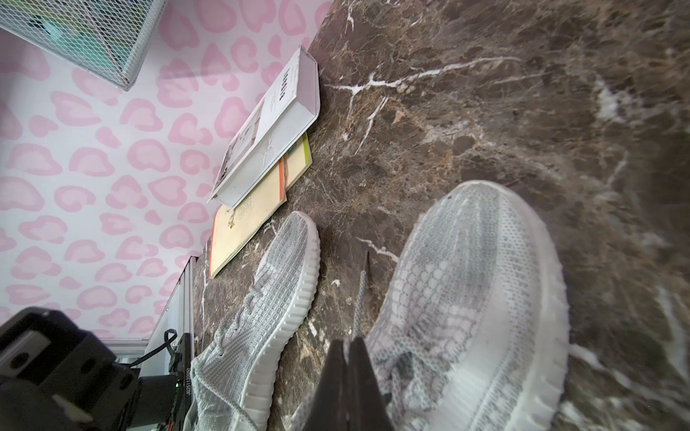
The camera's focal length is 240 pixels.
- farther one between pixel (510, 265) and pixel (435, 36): pixel (435, 36)
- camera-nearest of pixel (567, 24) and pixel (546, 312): pixel (546, 312)
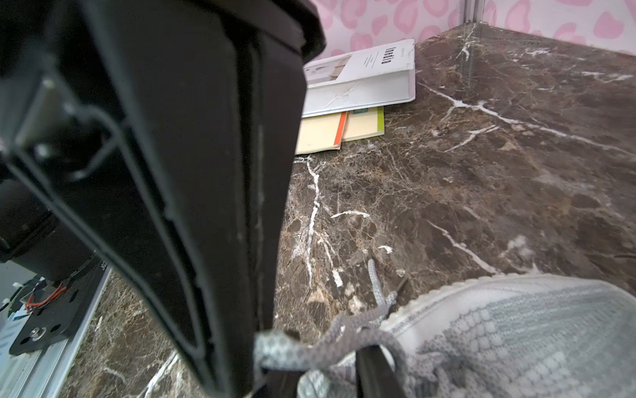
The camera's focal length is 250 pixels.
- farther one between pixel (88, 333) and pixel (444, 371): pixel (88, 333)
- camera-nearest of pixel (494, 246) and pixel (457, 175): pixel (494, 246)
